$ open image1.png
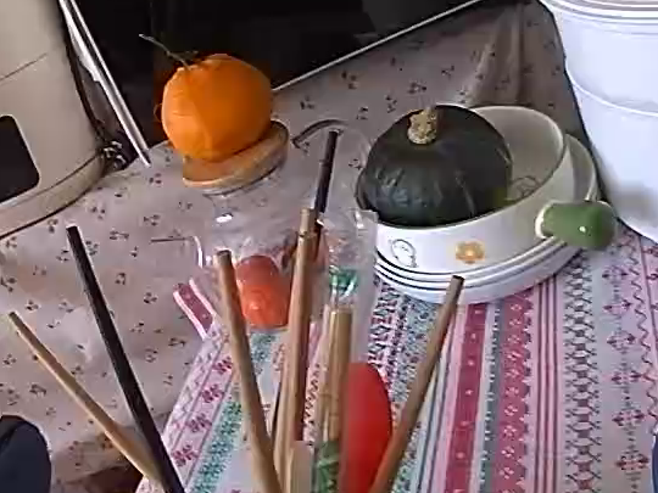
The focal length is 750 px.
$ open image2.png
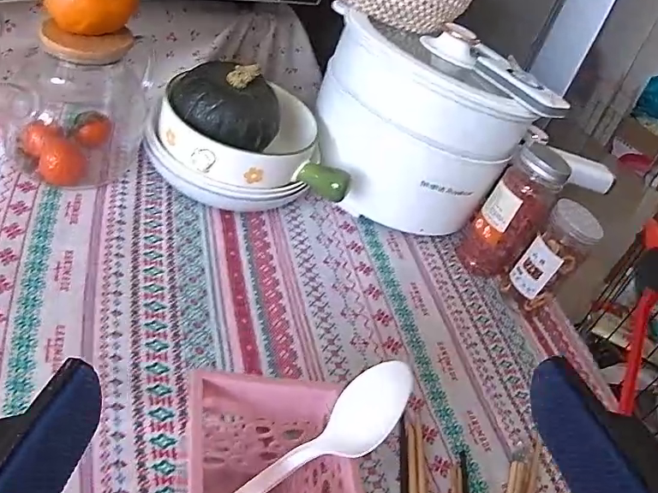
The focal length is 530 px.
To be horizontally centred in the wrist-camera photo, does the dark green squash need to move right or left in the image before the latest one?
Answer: left
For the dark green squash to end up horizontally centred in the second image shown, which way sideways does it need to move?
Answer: right
